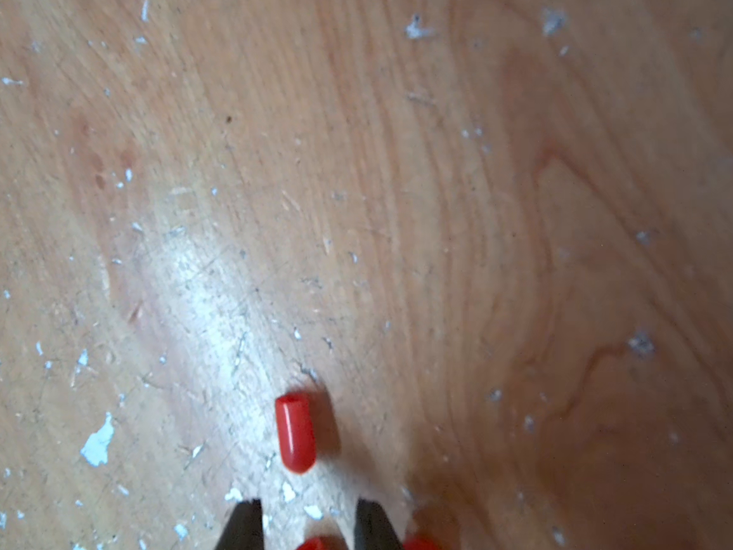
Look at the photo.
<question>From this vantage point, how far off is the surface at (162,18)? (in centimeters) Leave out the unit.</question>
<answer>11.4</answer>
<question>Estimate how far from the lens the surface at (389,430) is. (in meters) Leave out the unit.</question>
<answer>0.107</answer>
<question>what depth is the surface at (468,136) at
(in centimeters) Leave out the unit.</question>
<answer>10.0</answer>
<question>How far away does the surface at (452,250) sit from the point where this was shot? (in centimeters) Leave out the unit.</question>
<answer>10.2</answer>
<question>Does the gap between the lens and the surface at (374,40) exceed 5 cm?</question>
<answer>yes</answer>
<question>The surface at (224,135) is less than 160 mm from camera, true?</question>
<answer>yes</answer>
